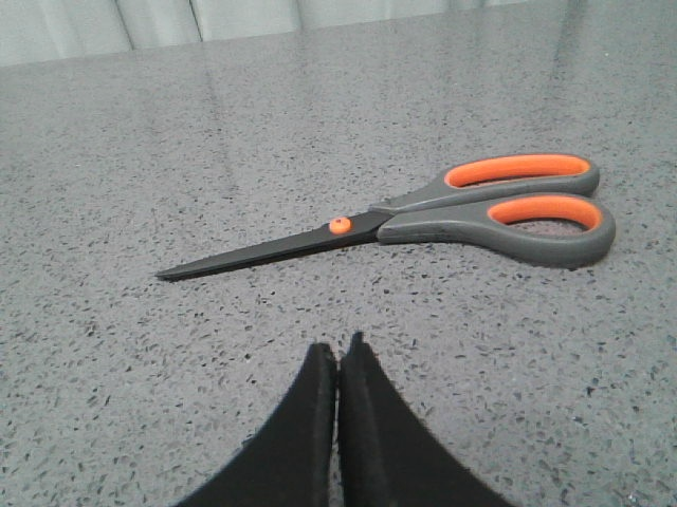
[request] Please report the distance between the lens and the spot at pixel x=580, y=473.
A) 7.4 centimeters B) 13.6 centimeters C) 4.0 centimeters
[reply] B
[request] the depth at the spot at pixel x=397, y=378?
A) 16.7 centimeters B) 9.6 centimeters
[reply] A
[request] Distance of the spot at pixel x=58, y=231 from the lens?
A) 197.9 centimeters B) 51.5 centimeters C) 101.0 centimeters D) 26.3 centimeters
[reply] D
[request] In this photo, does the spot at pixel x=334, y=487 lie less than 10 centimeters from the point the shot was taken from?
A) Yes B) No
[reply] B
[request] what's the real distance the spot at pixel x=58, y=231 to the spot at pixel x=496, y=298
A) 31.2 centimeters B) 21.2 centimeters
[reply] B
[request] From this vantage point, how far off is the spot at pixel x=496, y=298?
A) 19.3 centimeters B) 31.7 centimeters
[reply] A
